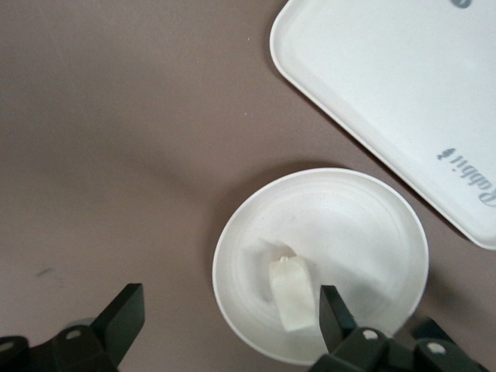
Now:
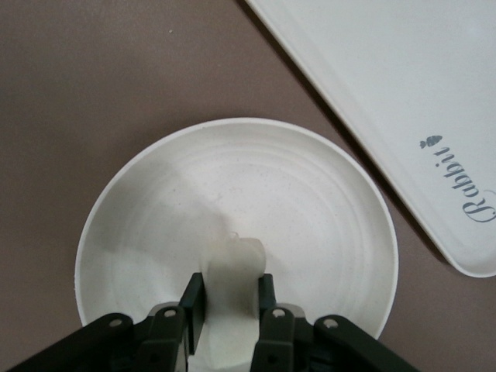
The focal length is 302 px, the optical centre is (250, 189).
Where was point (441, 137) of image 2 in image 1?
[454, 149]
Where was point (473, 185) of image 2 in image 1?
[486, 180]
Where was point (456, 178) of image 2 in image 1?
[470, 177]
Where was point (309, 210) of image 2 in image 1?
[357, 217]
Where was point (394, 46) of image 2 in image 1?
[408, 90]
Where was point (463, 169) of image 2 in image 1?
[475, 169]
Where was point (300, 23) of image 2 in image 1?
[334, 90]
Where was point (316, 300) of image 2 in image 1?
[370, 278]
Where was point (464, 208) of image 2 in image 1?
[480, 198]
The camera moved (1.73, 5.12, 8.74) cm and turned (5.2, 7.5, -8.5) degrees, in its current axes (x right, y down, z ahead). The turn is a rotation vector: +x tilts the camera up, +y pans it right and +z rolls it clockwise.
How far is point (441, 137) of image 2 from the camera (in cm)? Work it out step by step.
Match in image 1: (454, 149)
Lens distortion: small
With the camera's turn undone = (454, 149) rotated by (-5.2, -7.5, 8.5) degrees = (402, 204)
Parallax in y = 204 - 137 = 67 px
Pixels from centre = 204 - 189 = 15 px
Depth = (focal length * move down - pixels from centre * move ahead) / parallax = (302 * 5.12 - 15 * 8.74) / 67 = (1546.24 - 131.1) / 67 = 1415.14 / 67 = 21.1 cm
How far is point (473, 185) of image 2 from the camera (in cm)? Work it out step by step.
Match in image 1: (486, 180)
Lens distortion: small
With the camera's turn undone = (486, 180) rotated by (-5.2, -7.5, 8.5) degrees = (426, 236)
Parallax in y = 236 - 185 = 51 px
Pixels from centre = 236 - 189 = 47 px
Depth = (focal length * move down - pixels from centre * move ahead) / parallax = (302 * 5.12 - 47 * 8.74) / 51 = (1546.24 - 410.78) / 51 = 1135.46 / 51 = 22.3 cm
